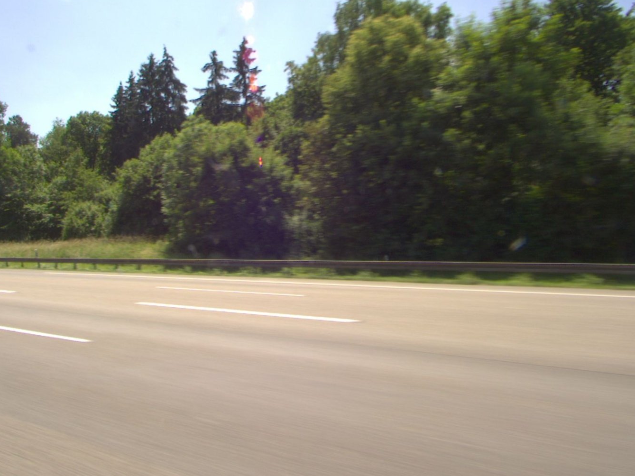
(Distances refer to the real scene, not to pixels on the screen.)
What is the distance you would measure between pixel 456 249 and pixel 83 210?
129ft

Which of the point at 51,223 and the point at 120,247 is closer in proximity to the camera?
the point at 120,247

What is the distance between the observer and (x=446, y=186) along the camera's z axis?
2357 centimetres

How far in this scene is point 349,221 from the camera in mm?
26143

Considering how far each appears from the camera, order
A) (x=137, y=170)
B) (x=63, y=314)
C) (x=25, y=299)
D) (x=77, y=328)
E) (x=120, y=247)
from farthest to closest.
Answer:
(x=137, y=170) → (x=120, y=247) → (x=25, y=299) → (x=63, y=314) → (x=77, y=328)

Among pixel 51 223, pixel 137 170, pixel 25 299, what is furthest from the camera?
pixel 51 223

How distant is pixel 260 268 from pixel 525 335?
62.5 feet

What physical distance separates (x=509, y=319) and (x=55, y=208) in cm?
5662

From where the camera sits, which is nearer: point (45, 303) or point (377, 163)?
point (45, 303)

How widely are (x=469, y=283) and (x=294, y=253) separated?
37.6ft

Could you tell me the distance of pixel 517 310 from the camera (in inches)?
433

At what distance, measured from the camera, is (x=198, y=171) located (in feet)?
92.1

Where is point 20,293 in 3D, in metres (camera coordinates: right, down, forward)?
(-9.34, 1.68, 13.68)

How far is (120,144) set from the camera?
6743cm

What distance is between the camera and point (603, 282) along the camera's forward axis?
1887 centimetres

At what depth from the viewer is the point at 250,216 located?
92.6 feet

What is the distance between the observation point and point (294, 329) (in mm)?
8372

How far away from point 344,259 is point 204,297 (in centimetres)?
1229

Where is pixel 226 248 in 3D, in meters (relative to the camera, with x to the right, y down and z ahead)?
(-5.95, 0.66, 29.99)

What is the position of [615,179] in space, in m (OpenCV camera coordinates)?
(11.98, -2.27, 20.47)

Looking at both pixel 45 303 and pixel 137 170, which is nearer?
pixel 45 303

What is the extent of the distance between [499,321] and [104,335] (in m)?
7.35

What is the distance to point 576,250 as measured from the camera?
22384 mm
